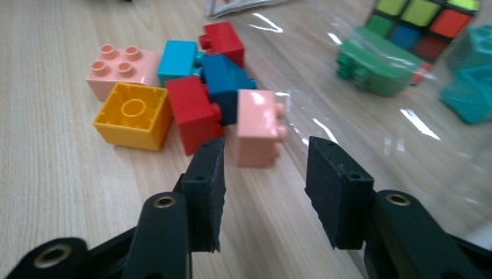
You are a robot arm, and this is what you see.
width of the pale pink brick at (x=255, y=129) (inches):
1
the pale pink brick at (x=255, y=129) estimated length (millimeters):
42
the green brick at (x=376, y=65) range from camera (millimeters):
160
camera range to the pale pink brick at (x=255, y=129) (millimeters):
125
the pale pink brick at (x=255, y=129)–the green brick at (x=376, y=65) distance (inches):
4
